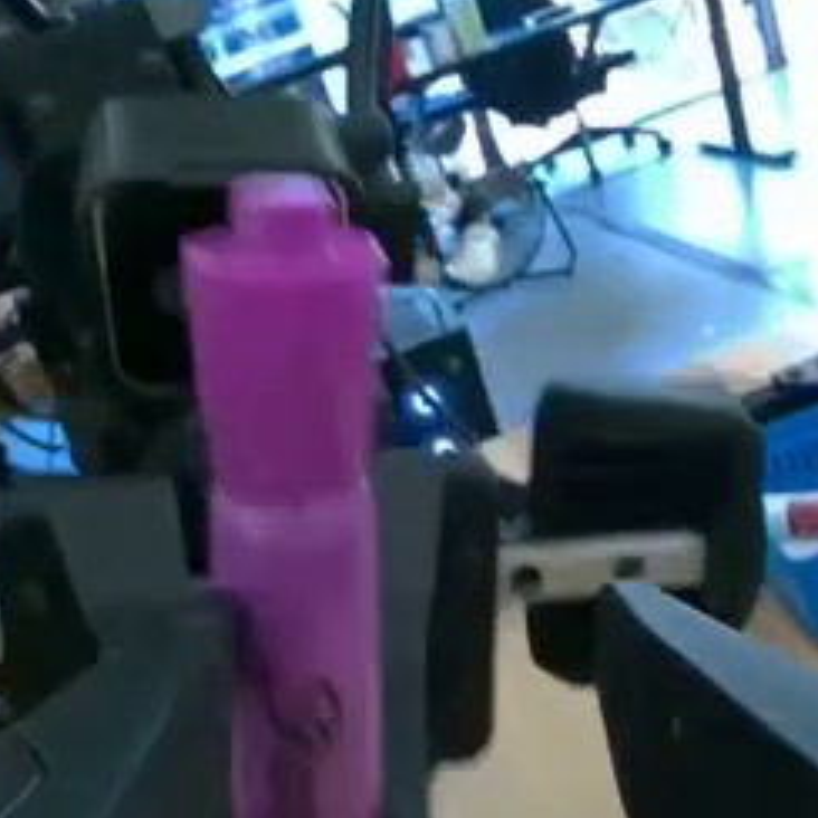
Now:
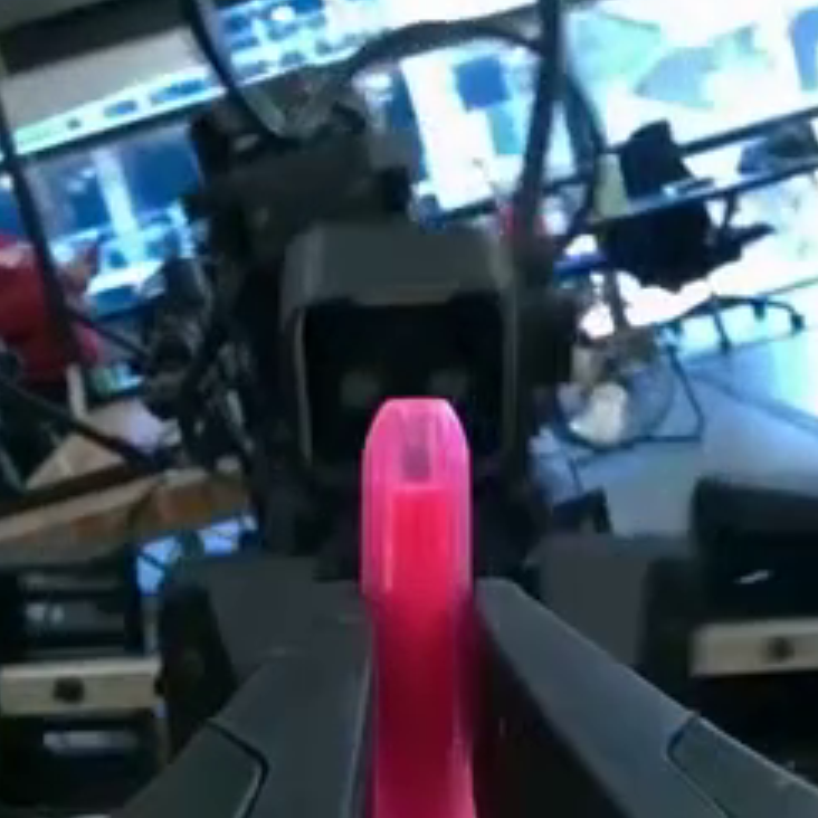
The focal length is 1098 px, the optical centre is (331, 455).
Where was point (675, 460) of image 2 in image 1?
[549, 294]
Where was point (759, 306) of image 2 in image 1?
[627, 135]
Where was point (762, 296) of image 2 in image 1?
[631, 125]
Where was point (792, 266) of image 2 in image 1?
[661, 91]
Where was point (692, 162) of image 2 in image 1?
out of view
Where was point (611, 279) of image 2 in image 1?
[481, 118]
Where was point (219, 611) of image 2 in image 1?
moved
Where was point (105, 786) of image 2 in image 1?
moved
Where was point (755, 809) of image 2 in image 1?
on the gripper
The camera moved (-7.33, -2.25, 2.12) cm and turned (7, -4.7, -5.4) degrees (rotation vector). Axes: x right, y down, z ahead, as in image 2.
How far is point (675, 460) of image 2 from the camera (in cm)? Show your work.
Same point in image 1: (549, 294)
Lens distortion: small
Corrected for the turn = (549, 294) rotated by (-7, 4.7, 5.4) degrees = (650, 453)
Parallax in x = 650 - 675 = -25 px
Pixels from centre = 650 - 331 = 319 px
Depth = (focal length · move right - pixels from centre · move ahead) / parallax = (1098 · (-7.33) - 319 · 2.12) / (-25) = (-8048.34 - 676.28) / (-25) = -8724.62 / (-25) = 349.0 cm
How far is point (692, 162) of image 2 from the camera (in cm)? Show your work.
Same point in image 1: out of view, so can't triangulate
Depth ≈ 408.8 cm
